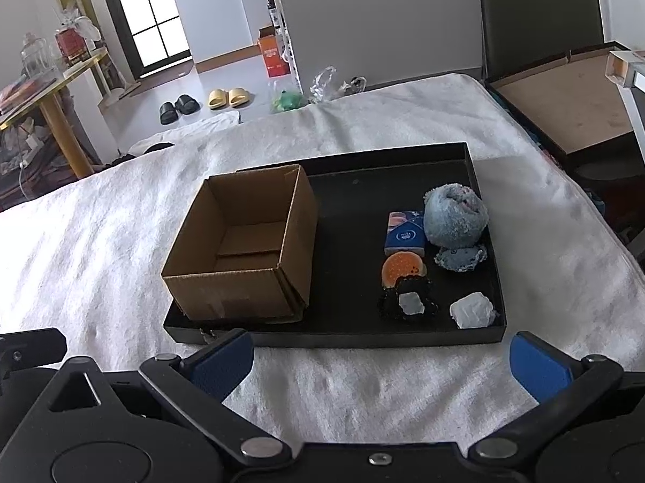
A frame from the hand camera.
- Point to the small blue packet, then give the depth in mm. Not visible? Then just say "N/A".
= [406, 232], 497 mm
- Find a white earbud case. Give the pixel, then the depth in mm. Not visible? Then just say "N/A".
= N/A
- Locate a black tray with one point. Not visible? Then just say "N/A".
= [327, 339]
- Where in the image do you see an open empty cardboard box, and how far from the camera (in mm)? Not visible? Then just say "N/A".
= [246, 242], 538 mm
